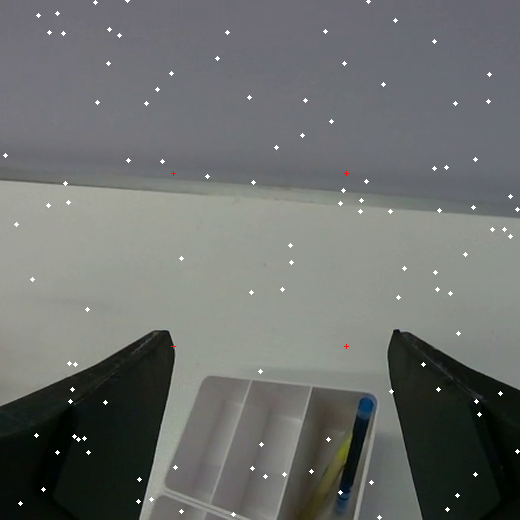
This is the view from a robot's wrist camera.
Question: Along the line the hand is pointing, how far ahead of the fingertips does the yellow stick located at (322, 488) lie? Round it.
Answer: 1 in.

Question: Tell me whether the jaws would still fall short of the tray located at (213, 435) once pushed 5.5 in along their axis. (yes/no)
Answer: No.

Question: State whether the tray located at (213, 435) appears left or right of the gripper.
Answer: Left.

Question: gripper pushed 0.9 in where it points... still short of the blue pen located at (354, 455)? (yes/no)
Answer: Yes.

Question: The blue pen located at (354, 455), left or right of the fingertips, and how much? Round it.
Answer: Right: 2 in.

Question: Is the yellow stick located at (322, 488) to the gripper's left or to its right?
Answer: Right.

